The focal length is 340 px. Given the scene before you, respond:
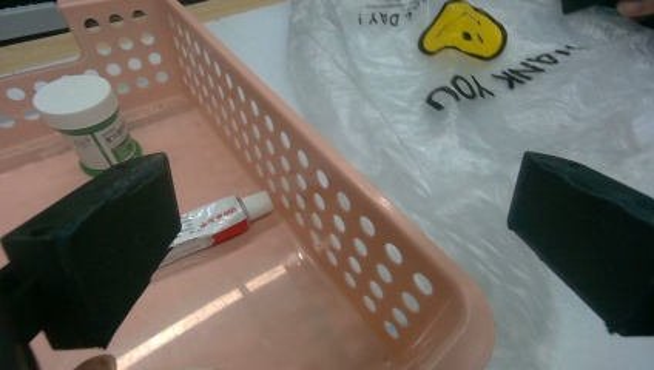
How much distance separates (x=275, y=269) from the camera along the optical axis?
191mm

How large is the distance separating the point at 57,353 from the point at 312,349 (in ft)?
0.400

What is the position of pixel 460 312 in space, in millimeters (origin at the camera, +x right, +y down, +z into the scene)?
(41, 39, 103)

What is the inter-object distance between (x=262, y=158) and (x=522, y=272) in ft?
0.558

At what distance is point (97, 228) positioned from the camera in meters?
0.057

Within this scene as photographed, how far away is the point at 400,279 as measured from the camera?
131 mm

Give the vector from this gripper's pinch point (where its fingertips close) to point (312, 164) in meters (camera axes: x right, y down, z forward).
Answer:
(-0.011, -0.005, 0.043)

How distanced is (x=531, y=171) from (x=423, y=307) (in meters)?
0.072

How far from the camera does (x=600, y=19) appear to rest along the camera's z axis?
1.260 feet

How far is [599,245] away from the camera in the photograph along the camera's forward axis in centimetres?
6.2

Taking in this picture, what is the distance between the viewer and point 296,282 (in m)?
0.187

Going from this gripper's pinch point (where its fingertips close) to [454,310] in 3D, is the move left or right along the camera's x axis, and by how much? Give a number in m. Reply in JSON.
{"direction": "right", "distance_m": 0.036}

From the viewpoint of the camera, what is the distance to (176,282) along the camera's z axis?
0.184 meters

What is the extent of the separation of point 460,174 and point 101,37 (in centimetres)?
27.4

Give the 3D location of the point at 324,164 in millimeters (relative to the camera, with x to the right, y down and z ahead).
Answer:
(-1, -9, 142)

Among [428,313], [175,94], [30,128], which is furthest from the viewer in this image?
[175,94]

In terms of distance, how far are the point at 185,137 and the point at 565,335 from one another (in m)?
0.276

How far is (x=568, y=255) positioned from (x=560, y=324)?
0.153 m

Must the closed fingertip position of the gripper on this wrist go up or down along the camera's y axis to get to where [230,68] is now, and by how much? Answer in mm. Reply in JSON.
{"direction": "up", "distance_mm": 59}

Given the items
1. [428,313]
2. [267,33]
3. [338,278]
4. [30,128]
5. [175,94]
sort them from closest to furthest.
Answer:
[428,313]
[338,278]
[30,128]
[175,94]
[267,33]

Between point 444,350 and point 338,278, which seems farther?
point 338,278

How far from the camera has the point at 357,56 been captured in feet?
1.117

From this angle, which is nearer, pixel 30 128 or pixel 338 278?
pixel 338 278

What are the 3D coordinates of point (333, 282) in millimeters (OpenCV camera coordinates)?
(4, 54, 186)

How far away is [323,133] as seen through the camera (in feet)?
0.885

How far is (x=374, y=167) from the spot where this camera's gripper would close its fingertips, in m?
0.146

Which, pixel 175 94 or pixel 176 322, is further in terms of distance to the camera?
pixel 175 94
